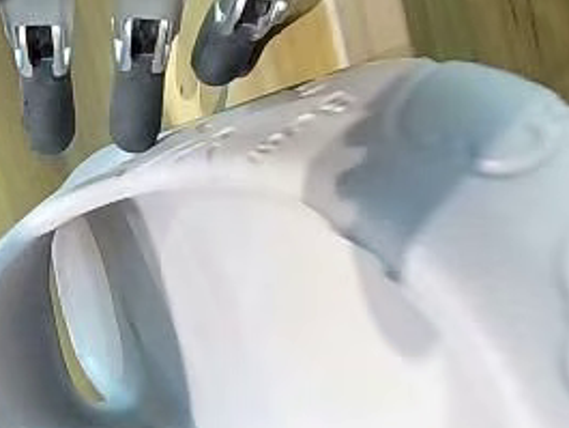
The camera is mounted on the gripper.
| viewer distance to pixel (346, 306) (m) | 0.176 |
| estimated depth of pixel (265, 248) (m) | 0.178 |
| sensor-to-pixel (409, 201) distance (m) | 0.120 |
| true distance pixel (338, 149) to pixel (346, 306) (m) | 0.060 |
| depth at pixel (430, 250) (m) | 0.115 |
